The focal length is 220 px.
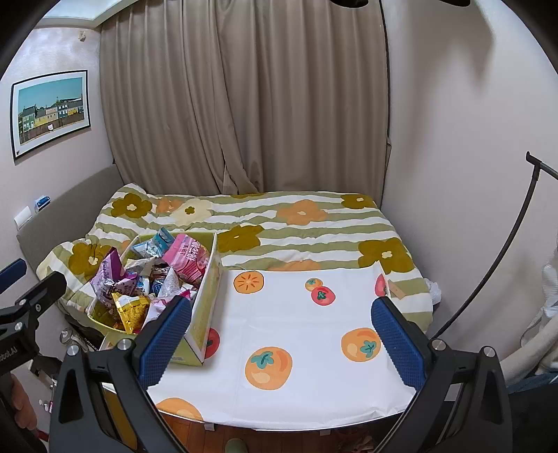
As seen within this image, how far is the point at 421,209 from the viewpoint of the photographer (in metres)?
0.94

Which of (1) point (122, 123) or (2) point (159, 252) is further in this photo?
(1) point (122, 123)

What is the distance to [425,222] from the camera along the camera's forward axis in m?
0.90

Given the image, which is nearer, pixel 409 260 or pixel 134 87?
pixel 409 260

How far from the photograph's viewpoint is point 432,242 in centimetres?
83.8

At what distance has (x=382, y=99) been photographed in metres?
1.07

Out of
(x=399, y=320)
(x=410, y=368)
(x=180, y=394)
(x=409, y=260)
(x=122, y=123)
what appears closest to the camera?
(x=410, y=368)

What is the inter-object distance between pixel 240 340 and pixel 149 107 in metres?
1.61

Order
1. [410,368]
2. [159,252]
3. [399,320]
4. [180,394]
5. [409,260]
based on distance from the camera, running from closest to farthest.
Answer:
1. [410,368]
2. [399,320]
3. [180,394]
4. [159,252]
5. [409,260]

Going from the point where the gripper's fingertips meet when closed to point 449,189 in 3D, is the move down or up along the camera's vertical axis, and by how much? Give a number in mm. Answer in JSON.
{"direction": "up", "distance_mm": 244}

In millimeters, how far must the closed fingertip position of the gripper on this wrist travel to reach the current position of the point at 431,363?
94

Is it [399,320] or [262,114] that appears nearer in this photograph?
[399,320]

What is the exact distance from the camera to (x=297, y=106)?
1.19 meters

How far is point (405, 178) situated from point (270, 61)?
1114 millimetres

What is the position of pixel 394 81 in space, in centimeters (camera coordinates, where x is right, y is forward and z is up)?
(73.4, 94.6, 99.2)

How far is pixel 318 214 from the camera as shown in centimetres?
119.2

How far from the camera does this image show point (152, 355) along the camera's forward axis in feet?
0.22

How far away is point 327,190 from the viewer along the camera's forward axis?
154.8 centimetres

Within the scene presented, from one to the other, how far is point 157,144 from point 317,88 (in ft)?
4.01

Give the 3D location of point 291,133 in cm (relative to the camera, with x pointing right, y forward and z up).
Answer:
(8.1, 129.9, 68.2)

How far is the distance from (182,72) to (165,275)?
4.494 feet

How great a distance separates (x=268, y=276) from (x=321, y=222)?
2.114 feet

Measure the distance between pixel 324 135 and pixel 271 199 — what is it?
0.59 m

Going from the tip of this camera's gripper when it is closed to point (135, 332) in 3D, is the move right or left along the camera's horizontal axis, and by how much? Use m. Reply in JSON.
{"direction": "left", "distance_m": 0.249}

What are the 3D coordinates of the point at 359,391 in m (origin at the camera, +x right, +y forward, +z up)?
(0.145, 0.292, -0.277)

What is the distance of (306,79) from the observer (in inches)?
42.06

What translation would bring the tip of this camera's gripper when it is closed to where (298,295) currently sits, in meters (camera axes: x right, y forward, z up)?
(0.046, 0.373, -0.103)
